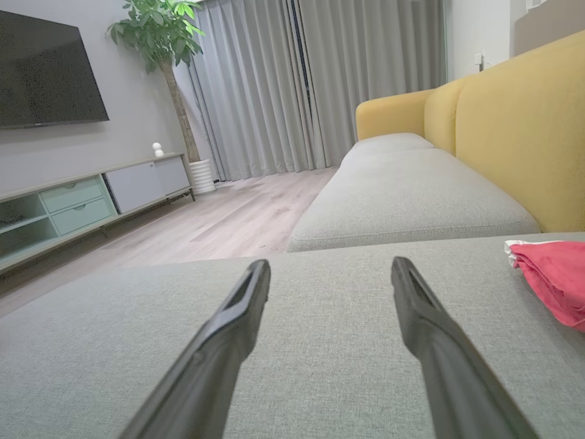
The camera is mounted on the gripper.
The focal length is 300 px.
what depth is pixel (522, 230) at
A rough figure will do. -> 2 feet
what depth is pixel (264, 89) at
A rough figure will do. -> 12 feet
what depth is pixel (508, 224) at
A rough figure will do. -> 2 feet
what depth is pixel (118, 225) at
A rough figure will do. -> 9 feet
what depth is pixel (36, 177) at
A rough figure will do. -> 7 feet
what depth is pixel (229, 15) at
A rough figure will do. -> 12 feet
